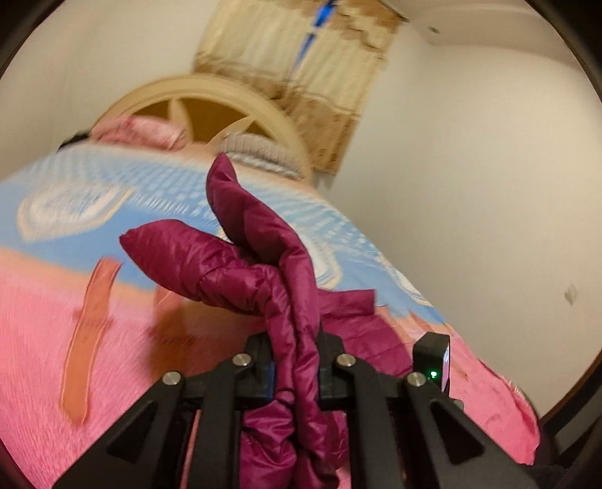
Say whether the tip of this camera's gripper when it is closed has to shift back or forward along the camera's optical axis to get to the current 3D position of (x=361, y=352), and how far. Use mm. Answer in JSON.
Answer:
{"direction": "forward", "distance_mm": 186}

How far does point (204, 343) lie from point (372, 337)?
258mm

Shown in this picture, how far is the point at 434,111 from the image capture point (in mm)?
1225

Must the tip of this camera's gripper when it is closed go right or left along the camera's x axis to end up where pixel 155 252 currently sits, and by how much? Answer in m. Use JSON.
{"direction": "left", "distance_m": 0.093}

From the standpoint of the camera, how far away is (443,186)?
48.93 inches

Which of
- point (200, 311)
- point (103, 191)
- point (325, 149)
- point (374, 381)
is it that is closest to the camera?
point (374, 381)

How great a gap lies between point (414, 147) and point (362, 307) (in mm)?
1605

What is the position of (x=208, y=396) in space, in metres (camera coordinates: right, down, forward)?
(-0.026, 0.043, 0.058)

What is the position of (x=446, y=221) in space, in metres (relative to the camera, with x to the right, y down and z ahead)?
(0.988, -0.219, 1.237)

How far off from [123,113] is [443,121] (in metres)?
2.227

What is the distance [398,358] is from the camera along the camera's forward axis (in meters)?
0.316

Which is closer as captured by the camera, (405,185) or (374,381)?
(374,381)

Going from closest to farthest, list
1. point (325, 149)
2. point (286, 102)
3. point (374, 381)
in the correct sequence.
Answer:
point (374, 381), point (286, 102), point (325, 149)

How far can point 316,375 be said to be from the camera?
77mm

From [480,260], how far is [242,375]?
4.718 ft

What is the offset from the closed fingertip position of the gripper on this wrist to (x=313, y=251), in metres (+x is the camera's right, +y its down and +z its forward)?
(0.059, -0.045, 0.513)

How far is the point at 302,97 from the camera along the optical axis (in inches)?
55.28

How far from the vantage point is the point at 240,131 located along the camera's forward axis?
1.400 meters

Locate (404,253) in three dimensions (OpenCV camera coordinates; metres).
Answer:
(0.819, -0.013, 1.554)

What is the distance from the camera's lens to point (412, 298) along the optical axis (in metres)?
0.668

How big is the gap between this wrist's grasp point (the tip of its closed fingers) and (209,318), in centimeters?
20.1

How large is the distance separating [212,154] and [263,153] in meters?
0.320

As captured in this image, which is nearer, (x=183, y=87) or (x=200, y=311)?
(x=200, y=311)

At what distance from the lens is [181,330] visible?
0.261m

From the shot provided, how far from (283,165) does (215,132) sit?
21.68 inches

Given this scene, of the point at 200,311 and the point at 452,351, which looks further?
the point at 452,351

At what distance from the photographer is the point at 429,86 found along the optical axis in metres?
1.205
